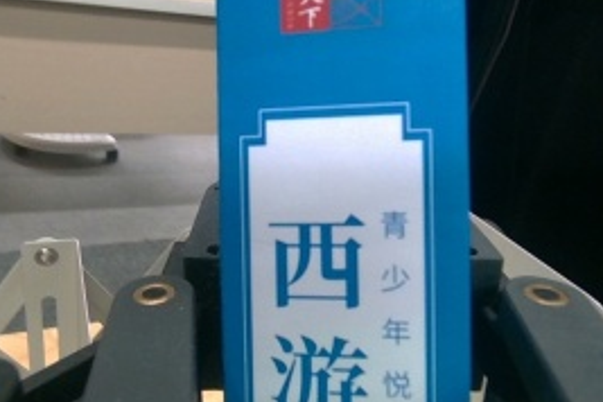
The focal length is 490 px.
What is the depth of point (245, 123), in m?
0.072
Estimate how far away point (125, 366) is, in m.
0.058
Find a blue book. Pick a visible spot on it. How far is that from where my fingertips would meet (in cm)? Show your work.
Where the fingertips would meet: at (314, 219), depth: about 11.4 cm
Blue book: at (342, 68), depth: about 6.9 cm
Forward = object depth - fingertip depth = 6.9 - 11.4 = -4.5 cm
Right of the fingertips: about 0.0 cm
Down from the fingertips: about -2.4 cm
Total distance = sqrt(forward^2 + right^2 + down^2) = sqrt((-4.5)^2 + 0.0^2 + (-2.4)^2) = 5.1 cm
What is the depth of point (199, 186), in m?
1.908
